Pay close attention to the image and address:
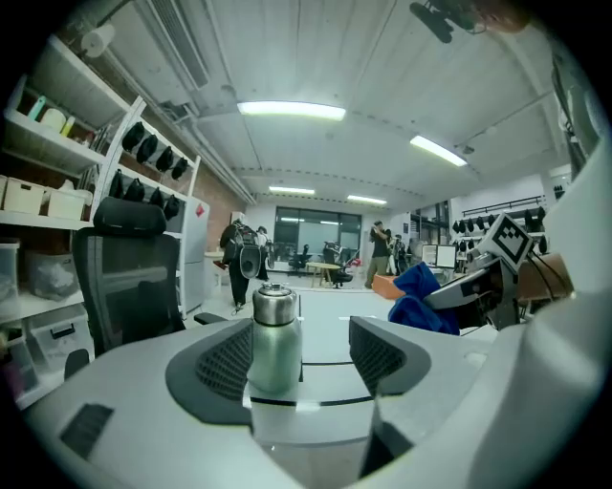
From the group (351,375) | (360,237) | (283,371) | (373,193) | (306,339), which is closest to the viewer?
(283,371)

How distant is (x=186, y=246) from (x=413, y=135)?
3609 millimetres

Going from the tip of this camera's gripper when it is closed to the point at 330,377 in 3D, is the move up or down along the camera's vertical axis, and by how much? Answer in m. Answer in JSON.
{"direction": "down", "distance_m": 0.141}

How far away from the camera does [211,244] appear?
296.4 cm

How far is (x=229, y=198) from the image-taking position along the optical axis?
3.645m

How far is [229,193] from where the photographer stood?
3.603 meters

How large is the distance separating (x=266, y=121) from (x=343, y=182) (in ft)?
7.940

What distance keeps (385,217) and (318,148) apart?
353.8cm

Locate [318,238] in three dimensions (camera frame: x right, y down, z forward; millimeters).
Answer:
(455, -254, 4614)

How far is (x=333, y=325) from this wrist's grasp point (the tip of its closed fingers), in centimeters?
27.7

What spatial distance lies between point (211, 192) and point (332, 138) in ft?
8.804

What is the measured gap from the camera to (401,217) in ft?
15.292

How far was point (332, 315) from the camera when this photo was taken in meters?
0.391

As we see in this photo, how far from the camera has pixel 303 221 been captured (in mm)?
4588

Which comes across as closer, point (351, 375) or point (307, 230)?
point (351, 375)

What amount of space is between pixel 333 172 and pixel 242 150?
214.4 cm

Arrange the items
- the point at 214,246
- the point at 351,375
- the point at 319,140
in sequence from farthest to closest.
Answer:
the point at 214,246
the point at 319,140
the point at 351,375

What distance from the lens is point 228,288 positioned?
272.6 cm

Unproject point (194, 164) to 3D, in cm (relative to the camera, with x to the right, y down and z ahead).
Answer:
(-130.3, -96.8, 133.5)

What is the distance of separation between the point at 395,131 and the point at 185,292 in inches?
144.90

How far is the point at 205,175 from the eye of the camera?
242.1cm

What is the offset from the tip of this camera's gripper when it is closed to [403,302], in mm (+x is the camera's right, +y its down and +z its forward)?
(144, 34, 81)

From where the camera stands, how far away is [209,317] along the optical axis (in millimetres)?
568

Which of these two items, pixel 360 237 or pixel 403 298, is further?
pixel 360 237

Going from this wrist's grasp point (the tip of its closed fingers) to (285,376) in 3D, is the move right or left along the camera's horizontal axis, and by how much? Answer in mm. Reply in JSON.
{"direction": "left", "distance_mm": 32}

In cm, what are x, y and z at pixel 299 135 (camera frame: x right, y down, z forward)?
(-8.4, -191.4, 212.8)
